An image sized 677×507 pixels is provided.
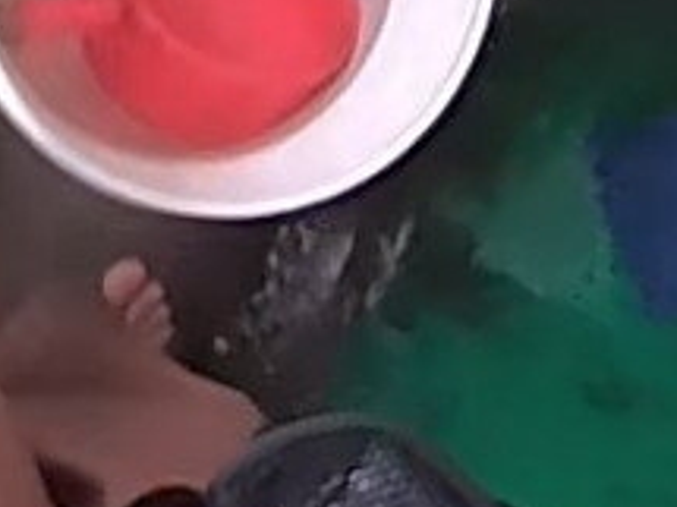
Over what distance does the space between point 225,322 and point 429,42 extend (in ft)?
1.11

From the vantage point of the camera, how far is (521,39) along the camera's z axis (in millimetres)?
1287

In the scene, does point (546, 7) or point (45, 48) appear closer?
point (45, 48)

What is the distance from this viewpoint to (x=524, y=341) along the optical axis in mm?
1333

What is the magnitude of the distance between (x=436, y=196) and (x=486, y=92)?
8.5 centimetres

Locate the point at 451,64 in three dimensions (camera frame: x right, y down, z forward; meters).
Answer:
(0.065, -0.109, 1.028)

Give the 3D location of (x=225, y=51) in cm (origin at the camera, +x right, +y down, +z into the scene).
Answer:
(-7.4, -13.3, 116.1)

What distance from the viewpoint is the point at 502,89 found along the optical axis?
1304 millimetres

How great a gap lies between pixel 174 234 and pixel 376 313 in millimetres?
165

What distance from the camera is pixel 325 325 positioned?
134.0cm

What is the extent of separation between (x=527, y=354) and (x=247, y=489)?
0.85m

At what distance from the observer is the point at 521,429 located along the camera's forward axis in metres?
1.34

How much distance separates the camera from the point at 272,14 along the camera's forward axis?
1173 mm

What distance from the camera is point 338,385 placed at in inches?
52.96

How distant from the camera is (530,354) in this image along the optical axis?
1334 mm

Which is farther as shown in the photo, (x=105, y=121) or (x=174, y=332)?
(x=174, y=332)

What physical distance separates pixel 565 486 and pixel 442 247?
0.20 m

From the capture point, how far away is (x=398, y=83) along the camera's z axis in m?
1.08

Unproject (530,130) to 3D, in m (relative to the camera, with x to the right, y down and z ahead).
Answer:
(0.139, -0.090, 1.303)

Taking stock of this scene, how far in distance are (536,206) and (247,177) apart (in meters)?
0.33
